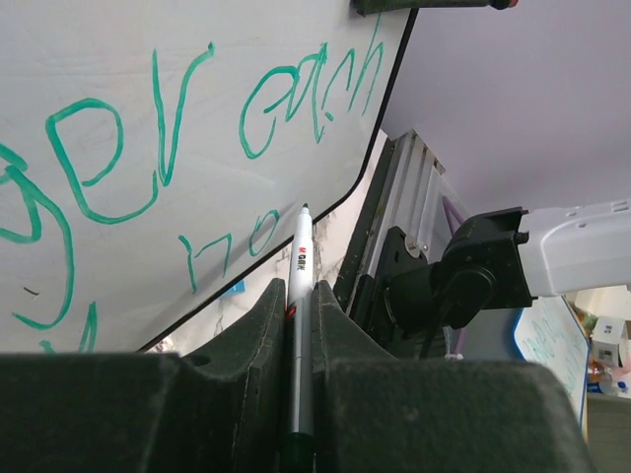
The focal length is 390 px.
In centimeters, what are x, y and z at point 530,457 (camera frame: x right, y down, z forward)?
(1.6, 1.6, 2.9)

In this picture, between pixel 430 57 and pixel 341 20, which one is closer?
pixel 341 20

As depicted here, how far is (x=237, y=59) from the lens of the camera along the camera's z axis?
0.395ft

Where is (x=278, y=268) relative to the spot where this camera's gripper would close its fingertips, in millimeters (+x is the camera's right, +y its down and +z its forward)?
(-27, 4, 172)

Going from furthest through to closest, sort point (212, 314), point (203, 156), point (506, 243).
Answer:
1. point (506, 243)
2. point (212, 314)
3. point (203, 156)

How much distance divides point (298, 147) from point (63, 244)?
0.10 m

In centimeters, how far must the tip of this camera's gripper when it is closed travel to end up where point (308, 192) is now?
8.4

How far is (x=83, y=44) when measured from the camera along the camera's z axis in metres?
0.09

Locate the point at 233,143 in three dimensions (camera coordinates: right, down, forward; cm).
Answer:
(-3.2, -3.7, 14.4)

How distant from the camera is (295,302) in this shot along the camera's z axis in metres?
0.12

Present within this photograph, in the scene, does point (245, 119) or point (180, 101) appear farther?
point (245, 119)

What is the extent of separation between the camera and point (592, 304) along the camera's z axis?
2.28 meters

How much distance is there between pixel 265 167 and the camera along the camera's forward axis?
6.72 inches

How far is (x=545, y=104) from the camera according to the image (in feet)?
1.66

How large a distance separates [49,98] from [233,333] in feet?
0.23

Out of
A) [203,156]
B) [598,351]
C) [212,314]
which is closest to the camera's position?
[203,156]

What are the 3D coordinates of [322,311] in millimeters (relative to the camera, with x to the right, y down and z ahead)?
(1, 20, 110)

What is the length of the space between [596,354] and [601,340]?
7.4 centimetres

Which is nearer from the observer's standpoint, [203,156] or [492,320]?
[203,156]

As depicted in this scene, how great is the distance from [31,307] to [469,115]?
0.57m

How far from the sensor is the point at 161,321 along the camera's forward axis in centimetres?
18.7

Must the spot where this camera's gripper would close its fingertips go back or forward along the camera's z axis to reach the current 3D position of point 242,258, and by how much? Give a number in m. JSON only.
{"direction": "forward", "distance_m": 0.060}

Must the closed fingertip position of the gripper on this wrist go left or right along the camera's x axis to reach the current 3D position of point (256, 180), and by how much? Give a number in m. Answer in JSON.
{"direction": "left", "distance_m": 0.021}

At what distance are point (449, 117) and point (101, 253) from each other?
542mm

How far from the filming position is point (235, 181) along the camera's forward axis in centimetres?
16.0

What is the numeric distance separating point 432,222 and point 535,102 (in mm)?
206

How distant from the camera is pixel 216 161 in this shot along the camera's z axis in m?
0.14
